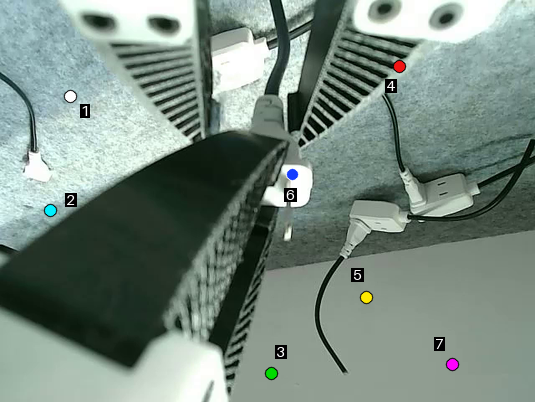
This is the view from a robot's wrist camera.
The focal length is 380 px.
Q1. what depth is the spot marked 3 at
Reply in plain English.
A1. As far as I can tell, the spot marked 3 is 19.1 inches from the camera.

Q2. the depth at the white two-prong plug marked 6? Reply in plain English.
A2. The camera's distance to the white two-prong plug marked 6 comes out to 4.0 inches.

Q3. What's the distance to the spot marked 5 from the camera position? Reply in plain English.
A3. The z-distance from the camera to the spot marked 5 is 18.3 inches.

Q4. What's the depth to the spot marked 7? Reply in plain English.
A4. Along the camera's viewing axis, the spot marked 7 is 15.1 inches out.

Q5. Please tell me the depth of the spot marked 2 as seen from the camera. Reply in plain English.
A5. The depth at the spot marked 2 is 18.4 inches.

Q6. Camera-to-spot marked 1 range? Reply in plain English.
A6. The depth of the spot marked 1 is 11.8 inches.

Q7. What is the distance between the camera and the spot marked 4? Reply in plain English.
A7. Seen from the camera, the spot marked 4 lies at a depth of 3.5 inches.

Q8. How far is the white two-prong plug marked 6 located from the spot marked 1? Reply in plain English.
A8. Straight-line distance, the white two-prong plug marked 6 to the spot marked 1: 10.5 inches.

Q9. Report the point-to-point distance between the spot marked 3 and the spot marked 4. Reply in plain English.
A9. The spot marked 4 lies at a distance from the spot marked 3 of about 18.6 inches.

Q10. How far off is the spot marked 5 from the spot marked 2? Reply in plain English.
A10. The spot marked 2 and the spot marked 5 are 15.9 inches apart.

